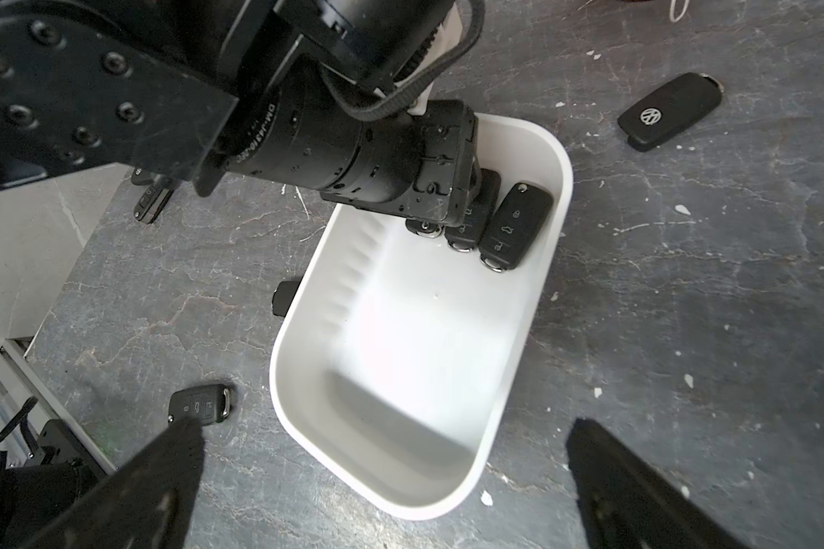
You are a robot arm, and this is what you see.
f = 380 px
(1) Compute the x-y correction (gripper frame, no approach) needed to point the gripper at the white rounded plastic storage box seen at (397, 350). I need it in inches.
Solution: right by 0.1in / down by 5.4in
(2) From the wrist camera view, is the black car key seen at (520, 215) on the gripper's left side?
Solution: no
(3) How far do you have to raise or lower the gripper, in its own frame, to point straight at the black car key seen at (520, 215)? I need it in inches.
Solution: down by 1.5in
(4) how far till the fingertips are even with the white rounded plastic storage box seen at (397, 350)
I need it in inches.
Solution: roughly 6.5in
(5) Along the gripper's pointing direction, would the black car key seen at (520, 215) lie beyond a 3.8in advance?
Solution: yes
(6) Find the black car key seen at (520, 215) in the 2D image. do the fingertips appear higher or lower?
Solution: lower
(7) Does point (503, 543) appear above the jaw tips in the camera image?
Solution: no
